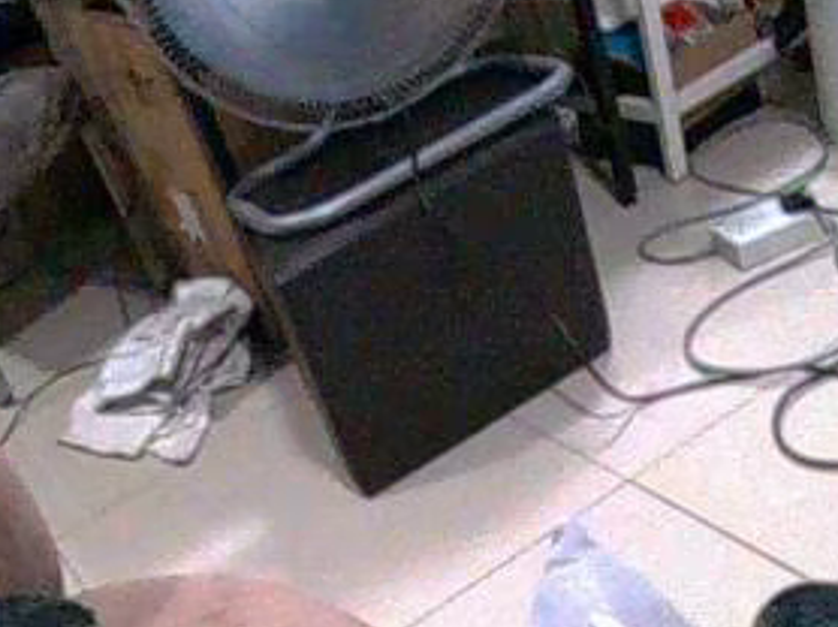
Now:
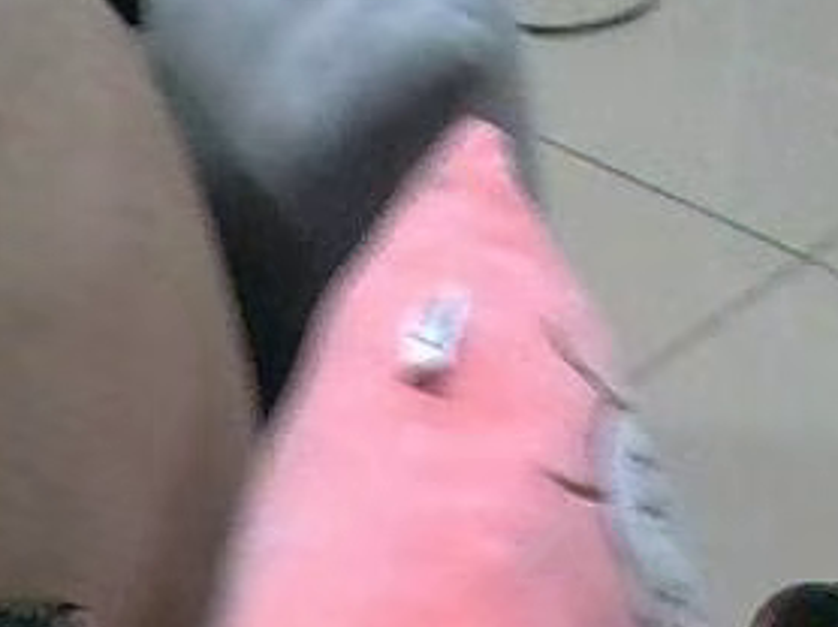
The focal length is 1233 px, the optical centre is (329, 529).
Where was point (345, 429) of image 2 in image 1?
out of view
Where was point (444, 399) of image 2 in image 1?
out of view
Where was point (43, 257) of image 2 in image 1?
out of view
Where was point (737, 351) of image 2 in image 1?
out of view
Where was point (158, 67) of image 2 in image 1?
out of view
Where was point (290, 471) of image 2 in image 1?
out of view
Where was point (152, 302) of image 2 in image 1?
out of view
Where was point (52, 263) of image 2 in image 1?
out of view
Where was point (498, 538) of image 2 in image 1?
out of view
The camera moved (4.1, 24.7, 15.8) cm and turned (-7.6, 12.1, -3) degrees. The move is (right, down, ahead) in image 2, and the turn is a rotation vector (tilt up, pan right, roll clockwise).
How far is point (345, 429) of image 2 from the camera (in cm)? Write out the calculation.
Same point in image 1: out of view, so can't triangulate
Depth ~ 28.9 cm
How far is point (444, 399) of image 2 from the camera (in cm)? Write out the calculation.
Same point in image 1: out of view, so can't triangulate
Depth ~ 28.4 cm
